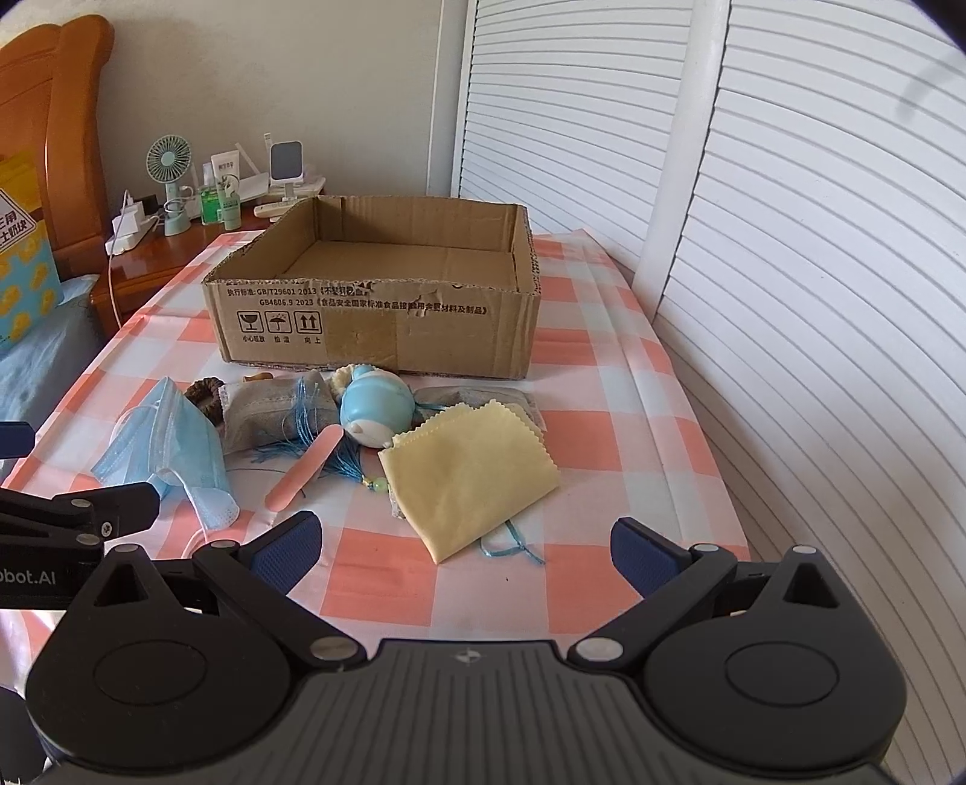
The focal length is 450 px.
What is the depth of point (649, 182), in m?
0.47
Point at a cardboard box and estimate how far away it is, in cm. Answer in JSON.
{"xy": [424, 284], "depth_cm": 28.2}
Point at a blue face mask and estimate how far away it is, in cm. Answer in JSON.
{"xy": [166, 445], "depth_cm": 20.7}
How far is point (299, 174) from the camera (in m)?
0.72
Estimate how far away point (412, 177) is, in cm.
102.8
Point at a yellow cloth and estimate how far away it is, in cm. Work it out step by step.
Location: (468, 470)
Edges: (435, 416), (502, 523)
Apparent size = √((502 − 435)² + (523 − 416)²) = 126 px
Actual size ≈ 7.0 cm
Distance from the camera = focal length × actual size ÷ apparent size = 450 × 7.0 ÷ 126 = 25.0 cm
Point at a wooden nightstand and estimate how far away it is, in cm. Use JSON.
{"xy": [139, 273], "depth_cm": 57.8}
